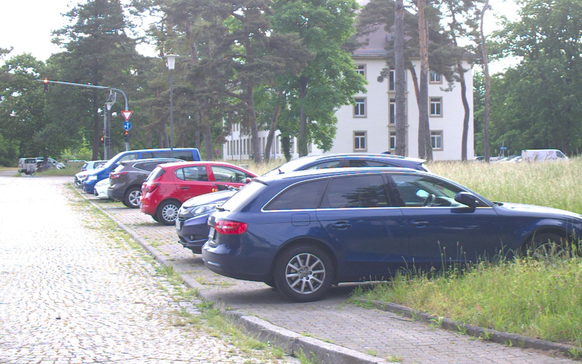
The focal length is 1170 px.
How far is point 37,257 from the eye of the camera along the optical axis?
18434 millimetres

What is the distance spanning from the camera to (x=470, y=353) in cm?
921

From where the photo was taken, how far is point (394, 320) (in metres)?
11.1

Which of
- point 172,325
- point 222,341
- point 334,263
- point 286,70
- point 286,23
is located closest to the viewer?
point 222,341

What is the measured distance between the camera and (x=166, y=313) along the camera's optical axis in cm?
1253

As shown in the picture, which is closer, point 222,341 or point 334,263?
point 222,341

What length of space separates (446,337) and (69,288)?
6088mm

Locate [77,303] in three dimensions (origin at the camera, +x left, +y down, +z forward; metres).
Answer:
(2.38, 1.35, 13.07)

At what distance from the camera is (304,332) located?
1047 centimetres

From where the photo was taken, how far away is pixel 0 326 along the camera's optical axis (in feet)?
36.4

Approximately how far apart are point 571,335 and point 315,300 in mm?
4152

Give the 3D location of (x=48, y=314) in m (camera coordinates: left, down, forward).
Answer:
(2.52, 1.36, 12.14)

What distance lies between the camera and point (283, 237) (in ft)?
41.7

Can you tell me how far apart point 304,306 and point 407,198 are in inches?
65.4

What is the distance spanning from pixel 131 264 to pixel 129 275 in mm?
1794

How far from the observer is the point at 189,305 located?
1340cm

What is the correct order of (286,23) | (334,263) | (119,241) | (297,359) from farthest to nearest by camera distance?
(286,23), (119,241), (334,263), (297,359)

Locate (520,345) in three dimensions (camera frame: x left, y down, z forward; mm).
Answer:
(-1812, 1279, 9271)

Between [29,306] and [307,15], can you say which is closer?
[29,306]

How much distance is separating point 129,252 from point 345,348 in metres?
11.2

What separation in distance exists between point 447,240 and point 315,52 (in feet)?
195

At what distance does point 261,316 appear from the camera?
11.8m
